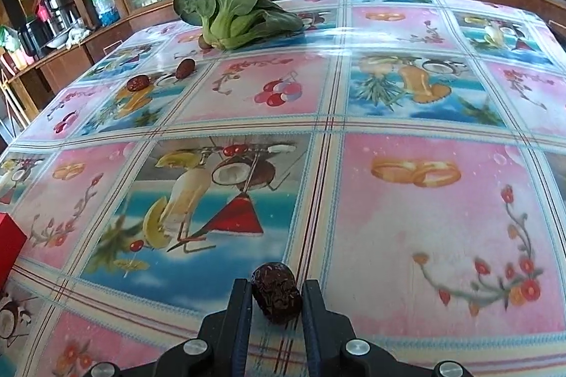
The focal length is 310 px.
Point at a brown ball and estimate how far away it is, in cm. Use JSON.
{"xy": [275, 291], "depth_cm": 11.5}
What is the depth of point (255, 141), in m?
0.20
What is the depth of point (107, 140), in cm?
25.7
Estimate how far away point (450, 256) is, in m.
0.12
